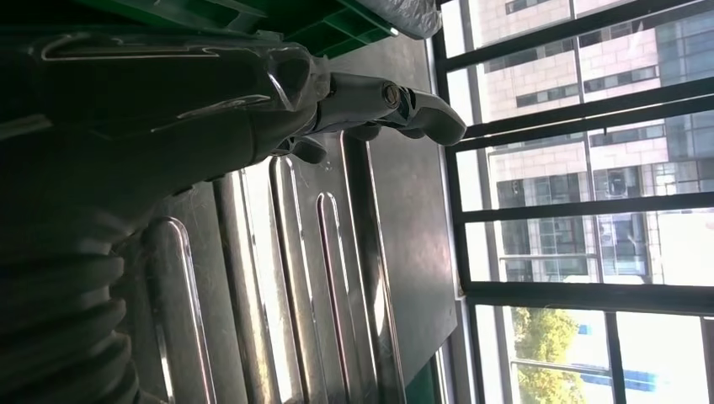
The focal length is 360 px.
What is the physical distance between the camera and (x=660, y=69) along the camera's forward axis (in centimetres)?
222.5

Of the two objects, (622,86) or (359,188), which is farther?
(622,86)

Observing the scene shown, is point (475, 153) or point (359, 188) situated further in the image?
point (475, 153)

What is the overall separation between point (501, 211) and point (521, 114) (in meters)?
0.742

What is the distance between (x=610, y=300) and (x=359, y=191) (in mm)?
2699

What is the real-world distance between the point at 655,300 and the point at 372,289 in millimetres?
2695

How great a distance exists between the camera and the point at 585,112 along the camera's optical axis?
8.060ft

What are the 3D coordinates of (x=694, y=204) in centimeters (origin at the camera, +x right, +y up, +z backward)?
(203.8, 0.7, -217.0)

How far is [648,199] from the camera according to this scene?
7.513 ft

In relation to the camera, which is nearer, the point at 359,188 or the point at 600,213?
the point at 359,188

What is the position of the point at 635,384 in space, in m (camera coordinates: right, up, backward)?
(1.775, -1.144, -2.291)

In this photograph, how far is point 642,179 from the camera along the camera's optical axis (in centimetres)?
229.5

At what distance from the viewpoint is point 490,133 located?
2.788 metres

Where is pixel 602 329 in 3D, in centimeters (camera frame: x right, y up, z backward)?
(163.7, -83.1, -239.8)

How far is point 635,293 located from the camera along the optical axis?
7.480 ft

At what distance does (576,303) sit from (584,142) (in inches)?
43.30

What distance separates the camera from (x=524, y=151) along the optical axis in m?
2.680

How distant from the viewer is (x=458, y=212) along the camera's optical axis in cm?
293.6

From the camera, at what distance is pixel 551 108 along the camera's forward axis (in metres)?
2.565

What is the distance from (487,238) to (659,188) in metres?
1.117

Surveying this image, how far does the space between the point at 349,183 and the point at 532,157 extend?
270.4cm
